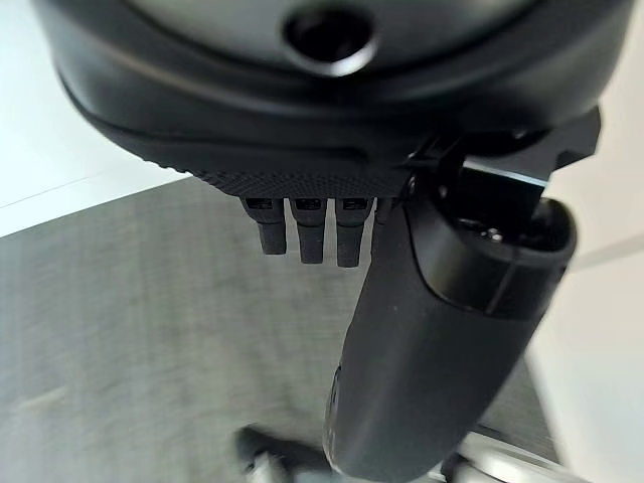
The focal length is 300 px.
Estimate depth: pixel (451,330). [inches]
Roughly 2.5 inches.

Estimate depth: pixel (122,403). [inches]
Roughly 23.0 inches.

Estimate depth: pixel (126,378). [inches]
Roughly 23.3 inches.

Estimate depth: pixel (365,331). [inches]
Roughly 3.1 inches.

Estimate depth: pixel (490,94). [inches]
Roughly 1.8 inches.

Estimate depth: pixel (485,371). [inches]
Roughly 2.7 inches.

